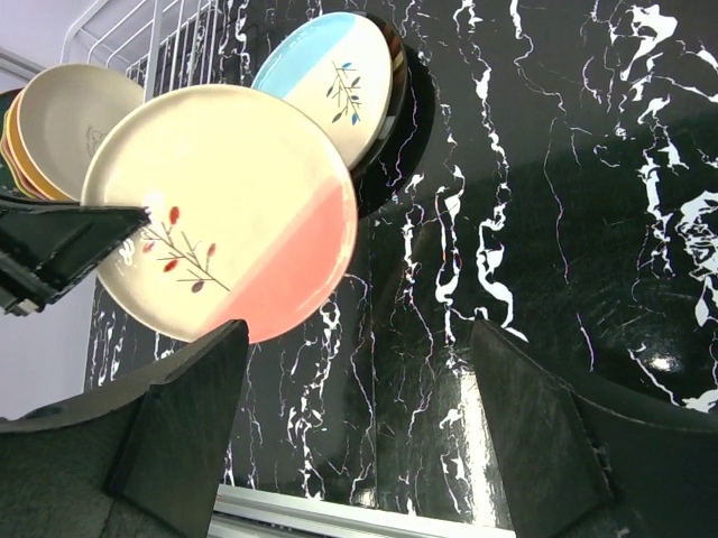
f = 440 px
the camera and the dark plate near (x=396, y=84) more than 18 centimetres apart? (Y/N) Y
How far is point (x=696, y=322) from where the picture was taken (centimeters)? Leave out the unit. 26.8
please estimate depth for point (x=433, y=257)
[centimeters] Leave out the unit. 38.3
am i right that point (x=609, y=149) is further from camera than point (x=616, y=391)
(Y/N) Y
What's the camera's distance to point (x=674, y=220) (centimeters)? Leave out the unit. 28.4
